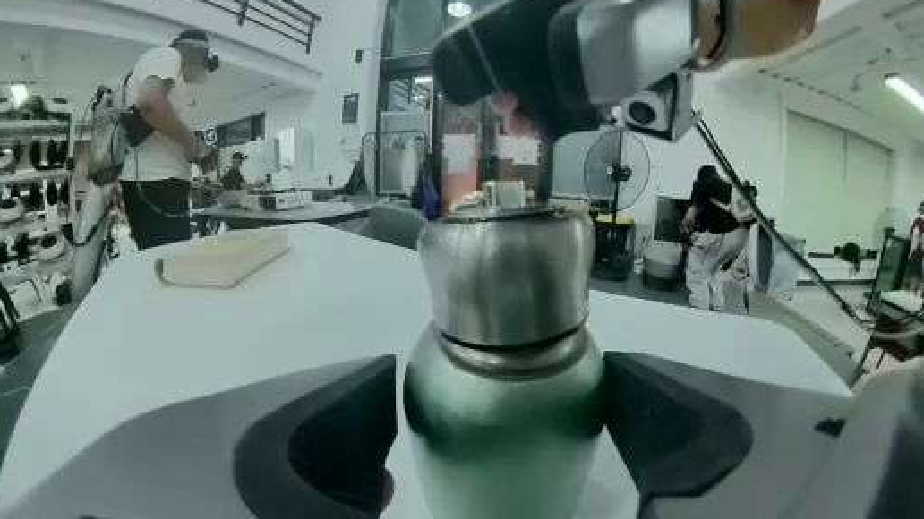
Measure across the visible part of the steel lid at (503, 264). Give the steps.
Physical span ≈ 4.1 cm
Opposite edges: (423, 264), (590, 264)
Span in the image = 590 - 423 = 167 px
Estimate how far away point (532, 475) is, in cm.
5.9
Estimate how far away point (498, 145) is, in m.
3.333
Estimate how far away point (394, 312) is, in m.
0.298
